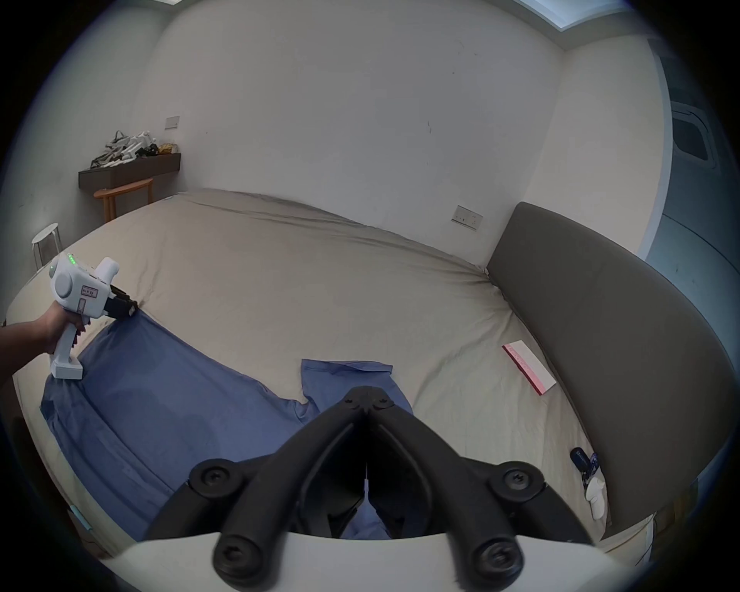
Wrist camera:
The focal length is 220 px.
> Now find how far the spot at pixel column 519, row 165 is from the spot at pixel column 534, row 325. [millimeters]
921 mm
> Who's closer to the camera, the spot at pixel column 330, row 109 or the spot at pixel column 441, row 427?
The spot at pixel column 441, row 427
> Distance of the spot at pixel column 342, row 417 from the lens, in millimeters?
80 mm
> Roughly how far is the spot at pixel column 441, row 427 from the spot at pixel column 221, row 310 in the actual scene, in millimeters?
502 mm
> I want the depth gap: how far behind the spot at pixel column 221, row 310 is the spot at pixel column 534, row 325, in millimeters?
340 mm
